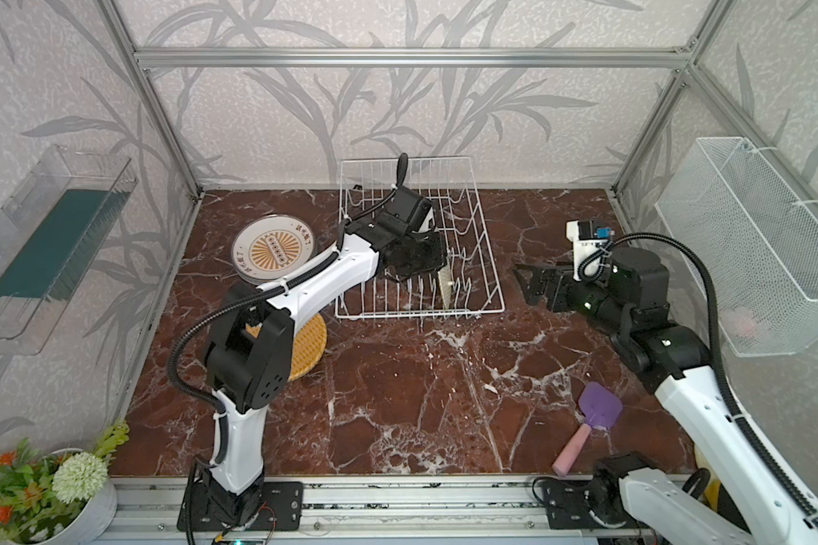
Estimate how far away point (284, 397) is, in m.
0.878
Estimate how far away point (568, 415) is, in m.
0.854
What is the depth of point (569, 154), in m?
1.210
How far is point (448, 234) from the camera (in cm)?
109.7
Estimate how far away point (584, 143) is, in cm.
117.7
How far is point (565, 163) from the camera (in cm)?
123.2
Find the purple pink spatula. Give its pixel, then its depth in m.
(601, 407), 0.856 m
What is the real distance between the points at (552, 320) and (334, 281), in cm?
60.6
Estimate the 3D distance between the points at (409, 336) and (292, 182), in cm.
57.3
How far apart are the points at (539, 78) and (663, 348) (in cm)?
70.1
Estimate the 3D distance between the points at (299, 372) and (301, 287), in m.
0.393
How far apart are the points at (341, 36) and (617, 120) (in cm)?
70.8
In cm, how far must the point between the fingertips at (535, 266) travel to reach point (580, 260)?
11.5
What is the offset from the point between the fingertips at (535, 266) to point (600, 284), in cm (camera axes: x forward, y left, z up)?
-11.8, -5.6, -1.6
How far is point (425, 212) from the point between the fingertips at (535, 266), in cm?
21.7
